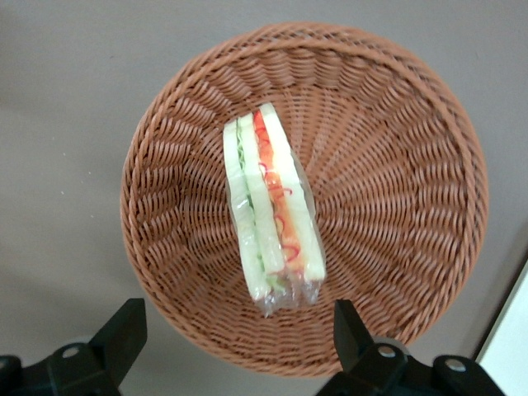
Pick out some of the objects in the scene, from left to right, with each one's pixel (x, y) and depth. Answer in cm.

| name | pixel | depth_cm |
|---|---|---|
| wrapped sandwich | [271, 205] | 20.3 |
| brown wicker basket | [394, 165] | 28.2 |

